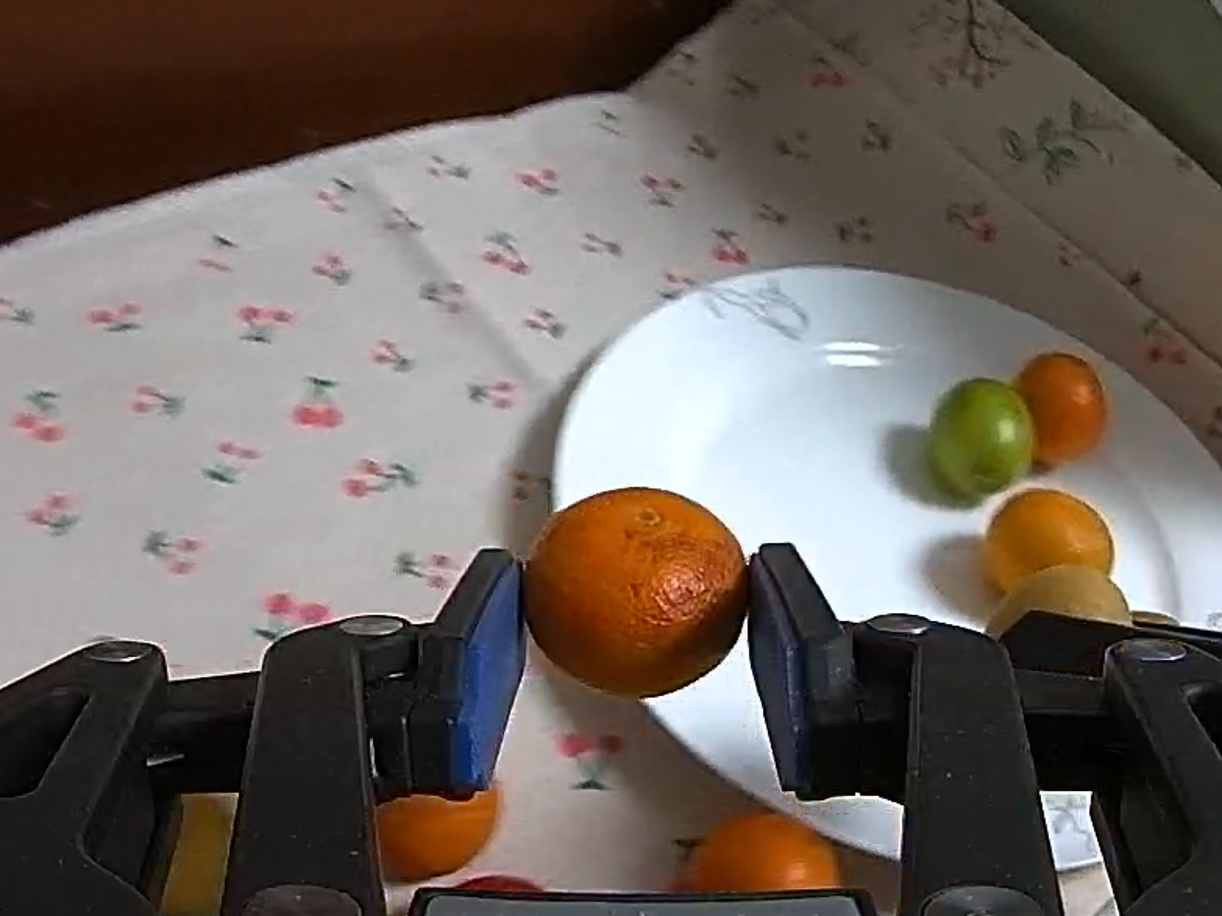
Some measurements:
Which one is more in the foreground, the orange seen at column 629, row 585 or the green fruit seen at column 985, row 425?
The orange, it seems.
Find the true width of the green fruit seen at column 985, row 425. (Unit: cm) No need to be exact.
Just about 3 cm.
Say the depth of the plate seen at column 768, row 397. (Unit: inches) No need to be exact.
13 in, roughly.
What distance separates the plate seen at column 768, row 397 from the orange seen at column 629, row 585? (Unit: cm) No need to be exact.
~20 cm
